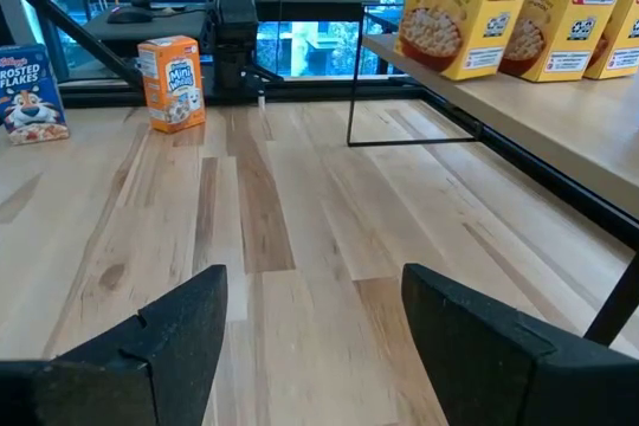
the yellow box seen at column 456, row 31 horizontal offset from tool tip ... 11.2 centimeters right
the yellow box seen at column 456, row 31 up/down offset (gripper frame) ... 8.1 centimeters up
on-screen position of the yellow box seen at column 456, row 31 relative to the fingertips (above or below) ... above
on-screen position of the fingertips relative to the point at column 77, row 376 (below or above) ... above
